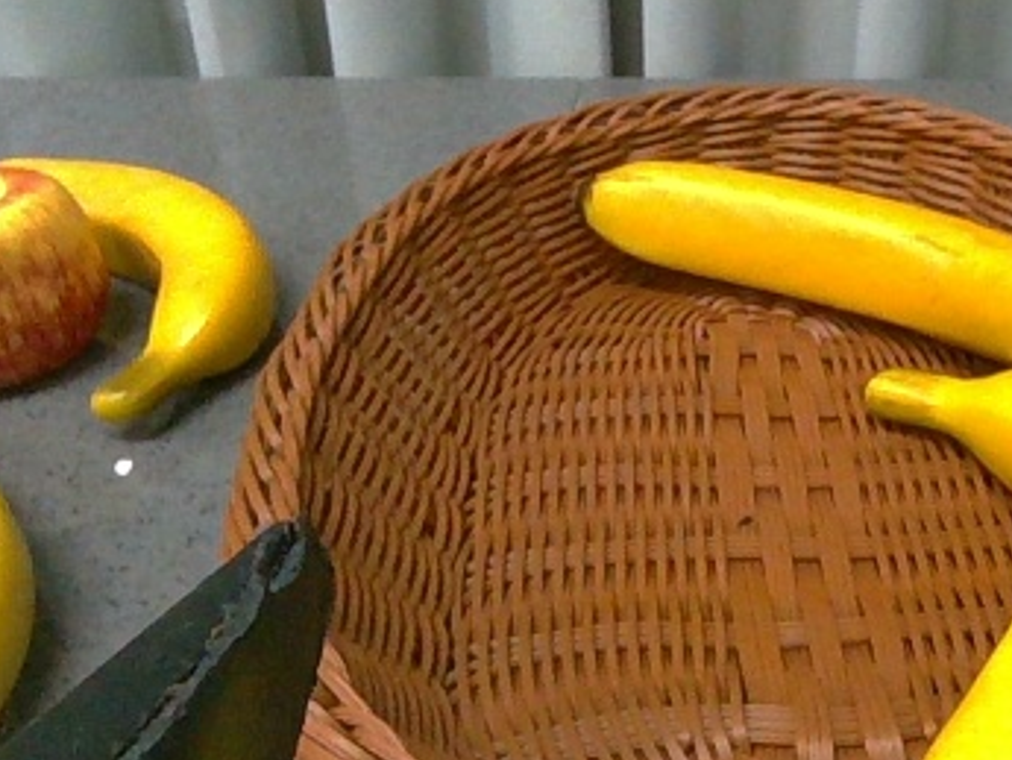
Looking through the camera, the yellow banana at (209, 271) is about 39.8 centimetres away.
